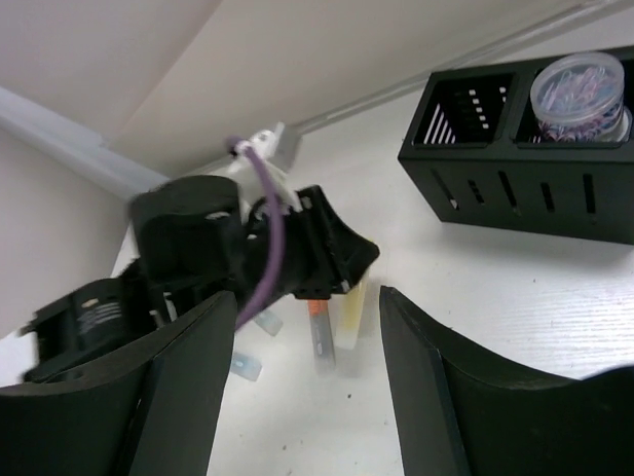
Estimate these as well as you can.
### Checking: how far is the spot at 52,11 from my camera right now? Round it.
It's 24 in away.

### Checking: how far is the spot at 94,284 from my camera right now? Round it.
It's 11 in away.

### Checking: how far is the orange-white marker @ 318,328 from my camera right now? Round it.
It's 20 in away.

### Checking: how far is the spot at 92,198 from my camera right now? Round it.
It's 38 in away.

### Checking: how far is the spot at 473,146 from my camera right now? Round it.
It's 14 in away.

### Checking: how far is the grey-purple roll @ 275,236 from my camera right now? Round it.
It's 12 in away.

